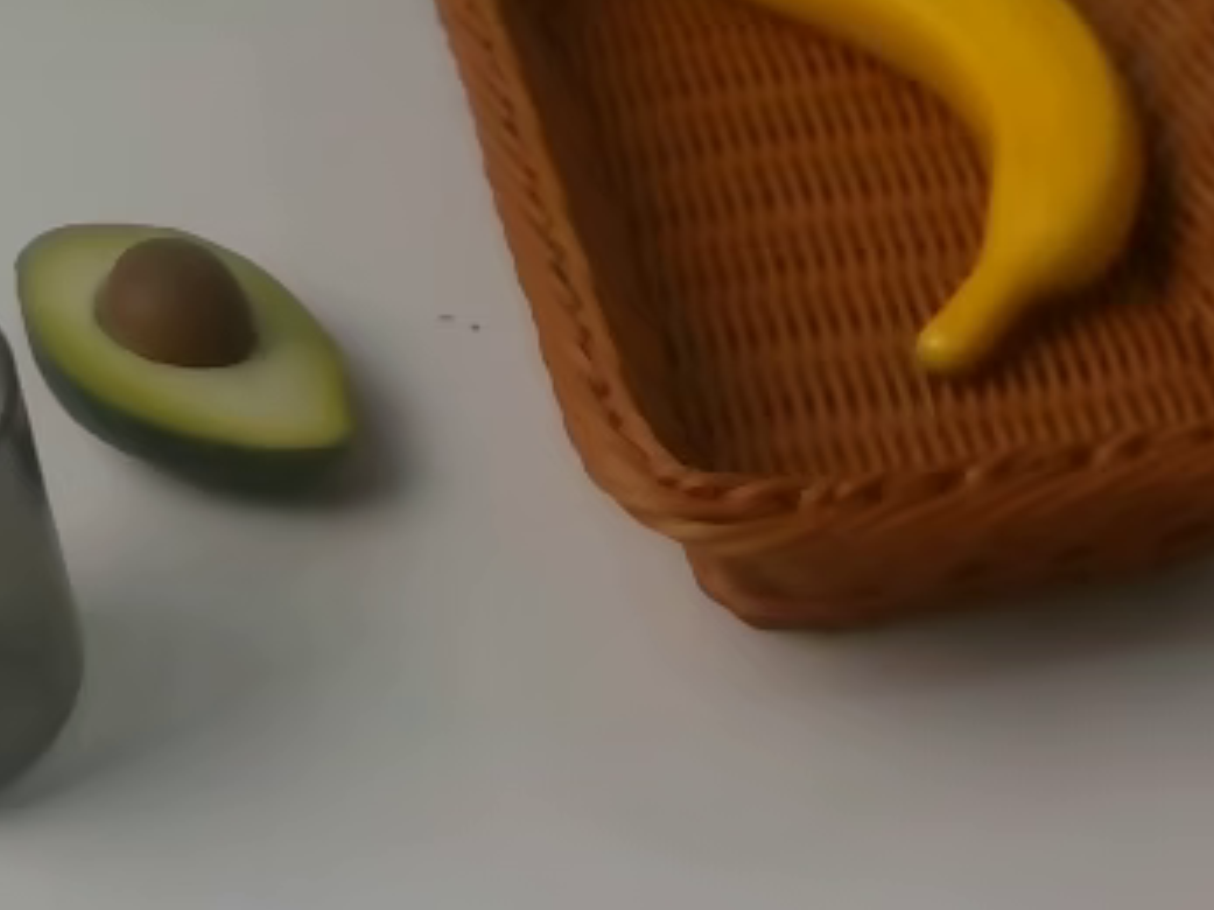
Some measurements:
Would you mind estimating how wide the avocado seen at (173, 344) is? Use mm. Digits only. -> 55
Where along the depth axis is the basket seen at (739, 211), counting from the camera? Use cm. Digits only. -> 55.4
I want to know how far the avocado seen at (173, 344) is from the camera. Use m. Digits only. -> 0.496
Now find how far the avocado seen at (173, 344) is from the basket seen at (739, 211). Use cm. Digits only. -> 15.7
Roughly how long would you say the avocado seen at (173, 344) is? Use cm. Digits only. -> 8.9
